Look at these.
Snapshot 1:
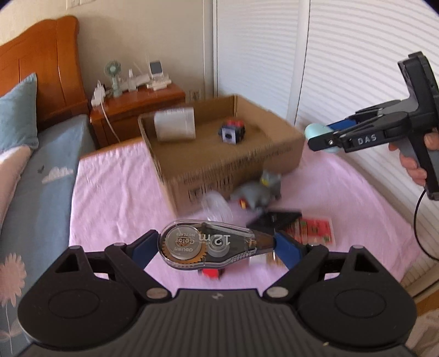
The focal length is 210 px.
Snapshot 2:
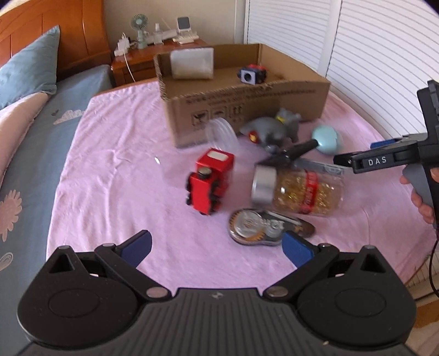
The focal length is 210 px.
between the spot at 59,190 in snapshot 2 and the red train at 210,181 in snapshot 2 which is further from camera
spot at 59,190 in snapshot 2
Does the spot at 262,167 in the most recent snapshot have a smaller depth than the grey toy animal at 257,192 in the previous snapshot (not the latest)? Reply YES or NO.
YES
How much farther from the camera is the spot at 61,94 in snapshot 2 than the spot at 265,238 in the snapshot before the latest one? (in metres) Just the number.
0.485
